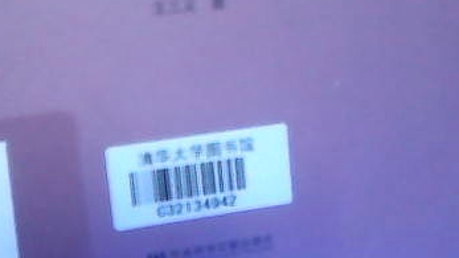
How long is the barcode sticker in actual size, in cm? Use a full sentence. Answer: The object referred to as the barcode sticker is roughly 3.8 cm long.
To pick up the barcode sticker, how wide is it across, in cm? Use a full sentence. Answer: Measured across, the barcode sticker comes to 1.7 cm.
